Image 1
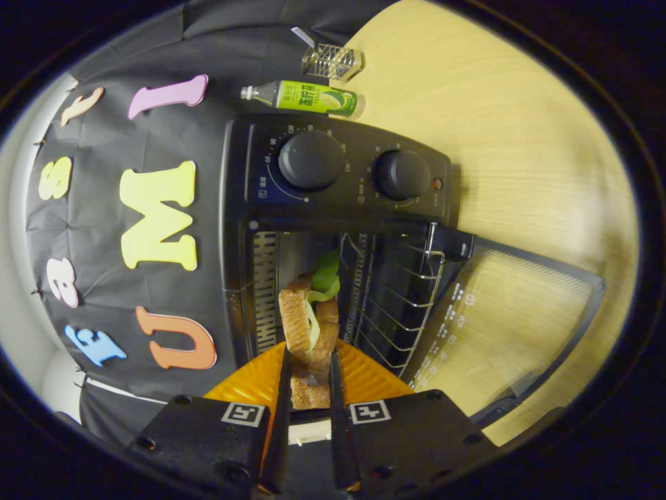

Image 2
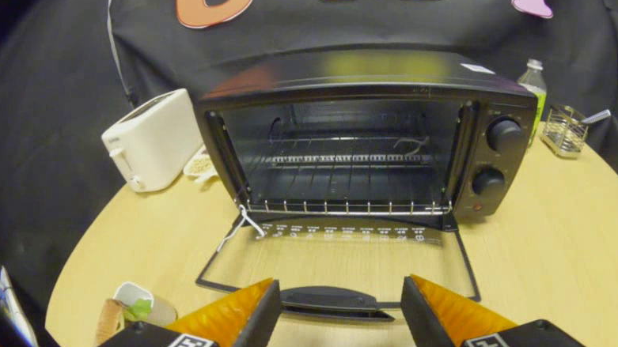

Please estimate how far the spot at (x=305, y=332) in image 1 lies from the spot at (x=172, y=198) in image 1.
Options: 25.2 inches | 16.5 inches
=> 25.2 inches
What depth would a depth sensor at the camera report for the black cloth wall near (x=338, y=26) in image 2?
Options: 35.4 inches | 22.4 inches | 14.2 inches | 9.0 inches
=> 22.4 inches
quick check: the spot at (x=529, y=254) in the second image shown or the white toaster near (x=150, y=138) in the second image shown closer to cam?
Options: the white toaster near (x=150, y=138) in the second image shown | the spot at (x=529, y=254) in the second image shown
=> the spot at (x=529, y=254) in the second image shown
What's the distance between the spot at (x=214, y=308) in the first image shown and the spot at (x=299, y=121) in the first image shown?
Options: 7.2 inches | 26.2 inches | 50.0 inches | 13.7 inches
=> 26.2 inches
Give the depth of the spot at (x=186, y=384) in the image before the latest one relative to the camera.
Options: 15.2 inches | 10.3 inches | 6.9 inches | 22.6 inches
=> 22.6 inches
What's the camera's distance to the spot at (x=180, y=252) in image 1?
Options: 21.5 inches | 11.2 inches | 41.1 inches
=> 21.5 inches
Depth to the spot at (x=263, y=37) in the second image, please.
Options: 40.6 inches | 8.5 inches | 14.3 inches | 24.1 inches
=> 24.1 inches
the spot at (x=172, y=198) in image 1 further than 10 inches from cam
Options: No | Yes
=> Yes
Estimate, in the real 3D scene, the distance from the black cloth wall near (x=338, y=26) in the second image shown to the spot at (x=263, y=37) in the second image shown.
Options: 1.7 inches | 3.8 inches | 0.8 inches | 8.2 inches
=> 8.2 inches
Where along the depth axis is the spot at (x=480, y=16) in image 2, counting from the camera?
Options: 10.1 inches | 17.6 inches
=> 17.6 inches
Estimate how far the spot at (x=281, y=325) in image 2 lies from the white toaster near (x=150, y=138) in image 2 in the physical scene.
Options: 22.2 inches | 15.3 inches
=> 15.3 inches
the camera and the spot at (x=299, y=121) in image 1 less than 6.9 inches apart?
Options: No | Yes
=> Yes
